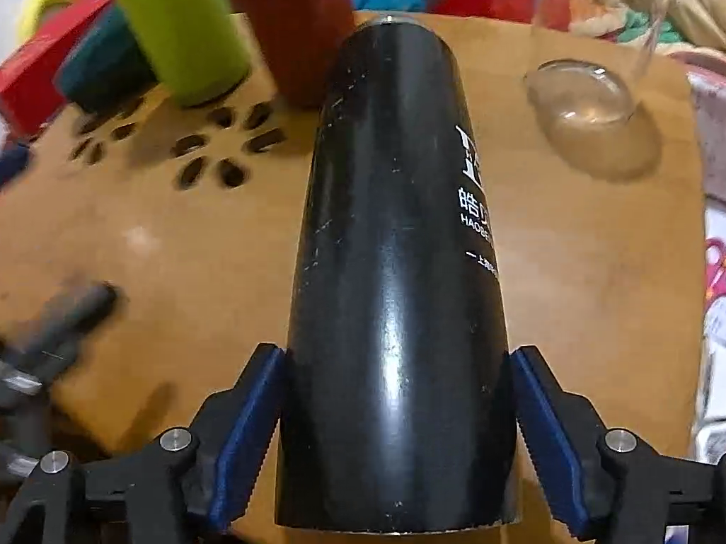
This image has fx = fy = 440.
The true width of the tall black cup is 6 centimeters.
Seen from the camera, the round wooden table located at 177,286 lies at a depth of 20 centimeters.
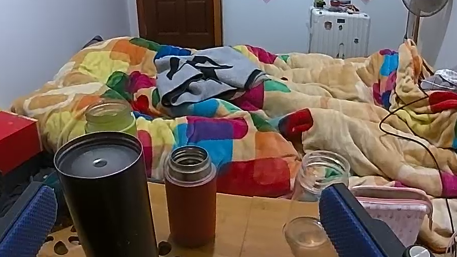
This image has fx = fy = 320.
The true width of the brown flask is 6 centimeters.
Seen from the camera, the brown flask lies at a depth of 34 centimeters.
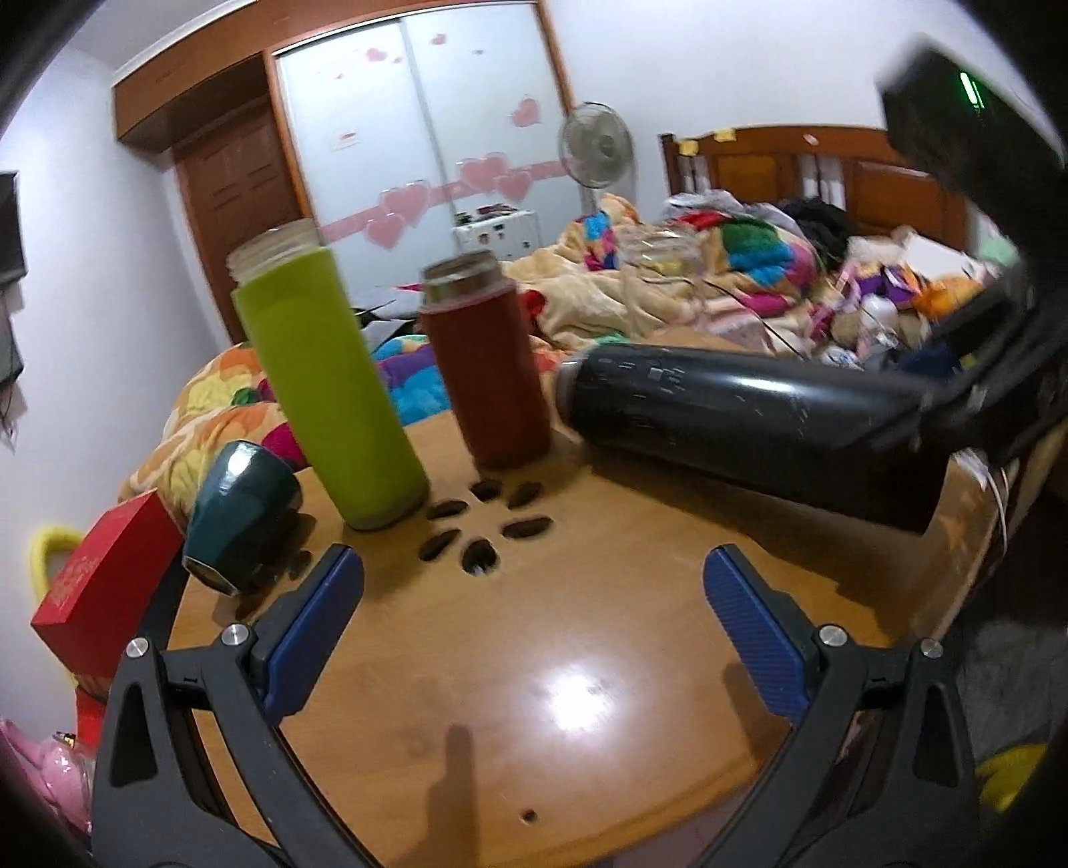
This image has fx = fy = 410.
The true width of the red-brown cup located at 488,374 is 5 centimeters.
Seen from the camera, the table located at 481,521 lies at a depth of 22 centimeters.
